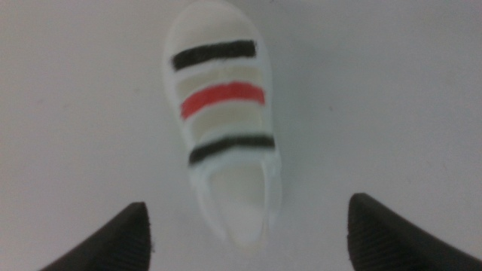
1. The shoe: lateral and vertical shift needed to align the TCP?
1.2 cm left; 1.7 cm up
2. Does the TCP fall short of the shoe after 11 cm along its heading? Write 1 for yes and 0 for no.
0
